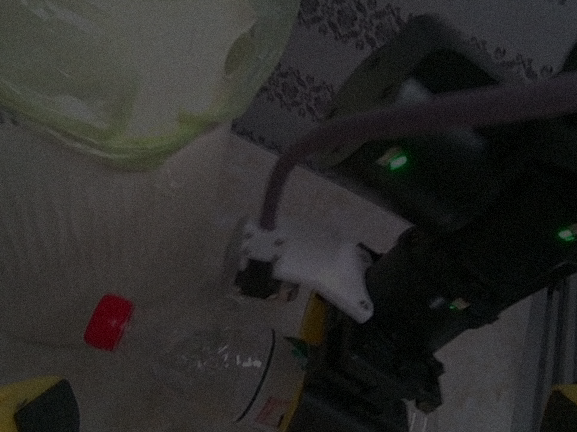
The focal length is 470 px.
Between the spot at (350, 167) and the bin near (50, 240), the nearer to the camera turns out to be the spot at (350, 167).
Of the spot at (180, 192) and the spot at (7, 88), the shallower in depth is the spot at (7, 88).
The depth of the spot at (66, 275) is 13.6 in.
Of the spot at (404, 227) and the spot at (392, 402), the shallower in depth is the spot at (392, 402).
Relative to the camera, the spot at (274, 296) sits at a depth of 9.2 in.
